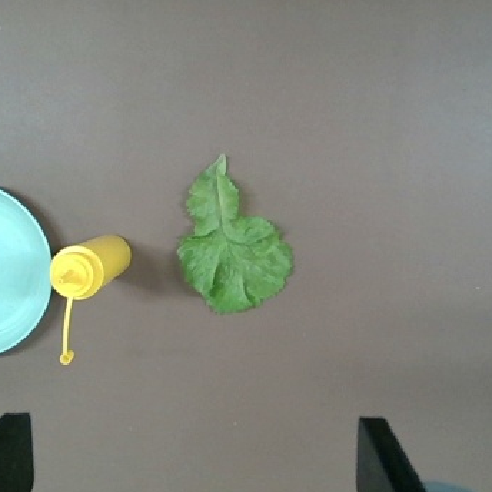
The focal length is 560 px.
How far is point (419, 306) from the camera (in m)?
0.62
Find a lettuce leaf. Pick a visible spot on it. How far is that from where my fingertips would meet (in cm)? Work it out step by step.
Where the fingertips would meet: pixel (200, 430), depth ≈ 16.4 cm
Lettuce leaf: pixel (238, 262), depth ≈ 60.9 cm
Ahead = object depth − fingertip depth = 60.9 − 16.4 = 44.5 cm
Right of the fingertips ≈ 1.2 cm
Down from the fingertips ≈ -2.3 cm
Distance = √(ahead² + right² + down²) = √(44.5² + 1.2² + (-2.3)²) = 44.6 cm
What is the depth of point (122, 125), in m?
0.61
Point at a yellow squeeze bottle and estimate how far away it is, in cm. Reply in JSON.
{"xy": [82, 268], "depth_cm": 46.9}
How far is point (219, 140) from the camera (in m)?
0.61
